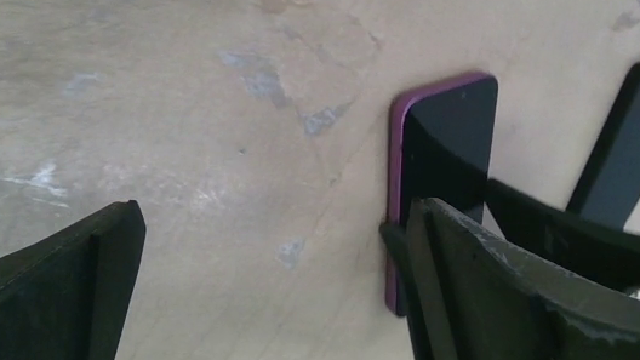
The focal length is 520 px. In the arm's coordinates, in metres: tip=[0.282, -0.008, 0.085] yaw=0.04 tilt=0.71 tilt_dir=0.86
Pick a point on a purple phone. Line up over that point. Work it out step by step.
Purple phone: at (445, 112)
Going straight down, the gripper lands at: (187, 129)
Offset right in the picture ≈ 0.136 m
Offset up in the picture ≈ -0.011 m, ignoring height (the point only appears above the landing spot because of the viewpoint)
Picture right, in the arm's axes = (cos(yaw), sin(yaw)) = (cos(0.04), sin(0.04)) = (0.999, 0.040)
Picture up, in the arm's axes = (-sin(yaw), cos(yaw)) = (-0.040, 0.999)
Move = offset right × picture right + offset up × picture up = 0.136 × (0.999, 0.040) + (-0.011) × (-0.040, 0.999) = (0.136, -0.006) m
Target = tip + move = (0.282, -0.008) + (0.136, -0.006) = (0.418, -0.014) m
Distance to move = √(0.136² + (-0.006)²) = 0.136 m
Lined up to begin with (within 0.02 m)? 0.136 ≥ 0.02, so no
